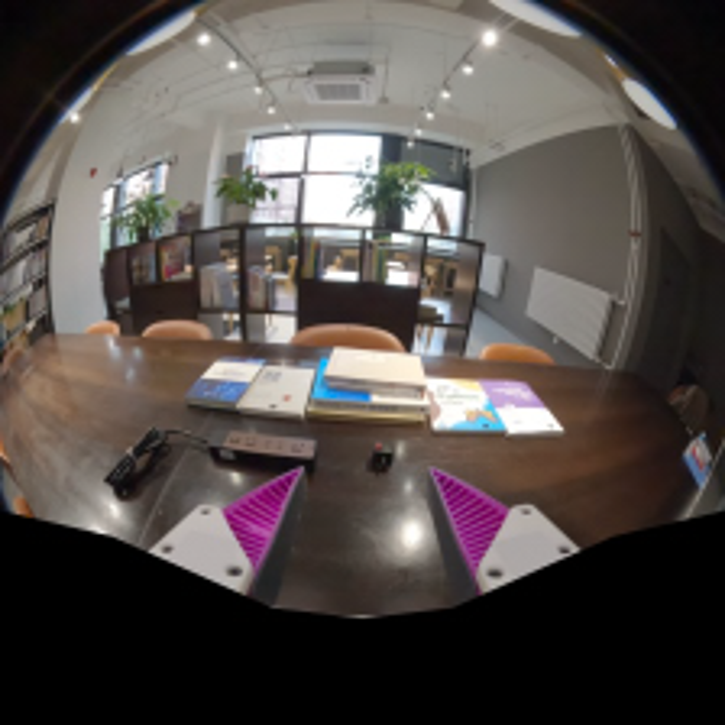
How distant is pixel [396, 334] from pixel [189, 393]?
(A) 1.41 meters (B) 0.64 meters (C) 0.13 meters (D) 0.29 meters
A
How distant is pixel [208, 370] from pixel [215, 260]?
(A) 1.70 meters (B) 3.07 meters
A
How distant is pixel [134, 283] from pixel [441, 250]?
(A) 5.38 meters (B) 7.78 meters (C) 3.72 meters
A
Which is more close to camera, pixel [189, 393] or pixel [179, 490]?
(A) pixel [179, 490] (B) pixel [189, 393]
A
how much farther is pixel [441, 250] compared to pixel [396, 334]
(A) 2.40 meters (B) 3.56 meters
B
